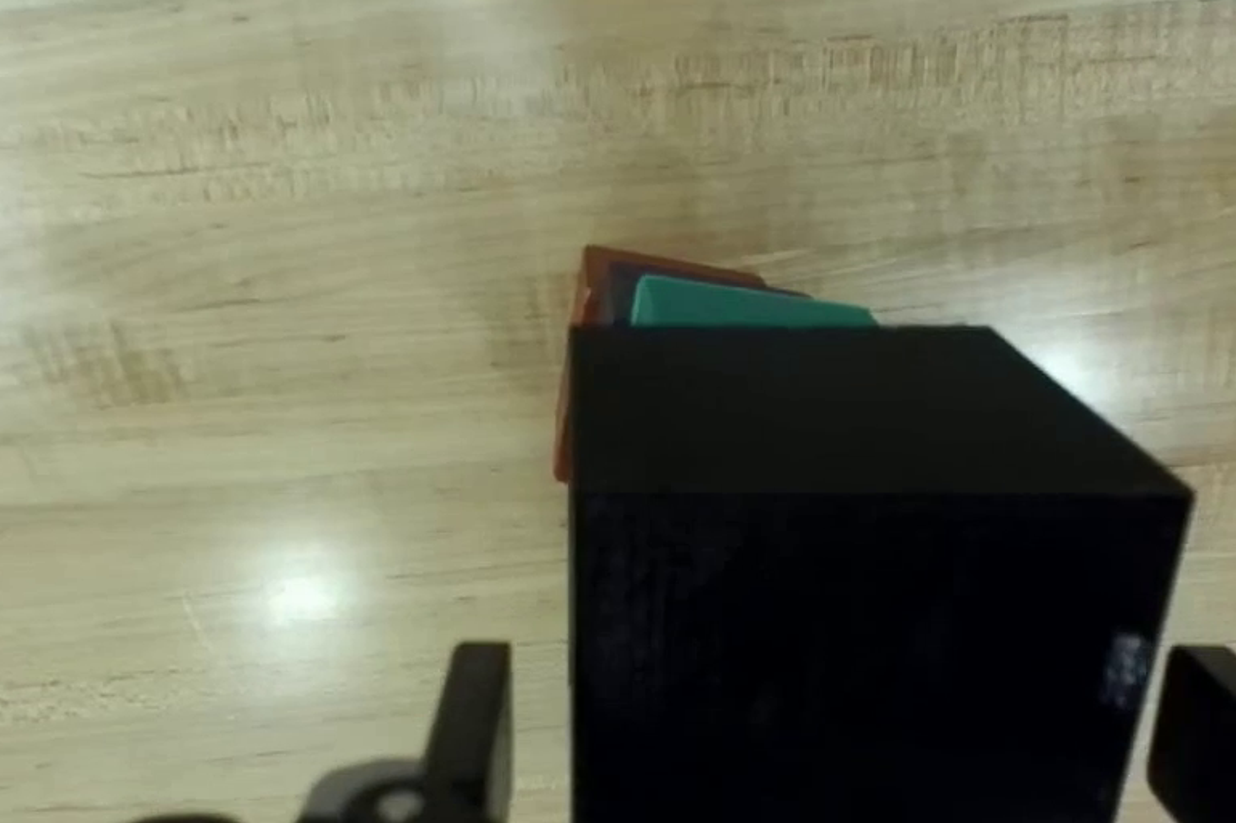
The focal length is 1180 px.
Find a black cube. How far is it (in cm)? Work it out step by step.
Location: (880, 530)
Edge pixels: (572, 642), (1154, 642)
Span in the image = 1154 − 572 = 582 px
Physical span ≈ 6.6 cm
Distance = focal length × physical span ÷ span in the image = 1180 × 6.6 ÷ 582 = 13.4 cm
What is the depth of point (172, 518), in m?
0.355
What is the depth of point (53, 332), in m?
0.330
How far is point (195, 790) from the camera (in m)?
0.400
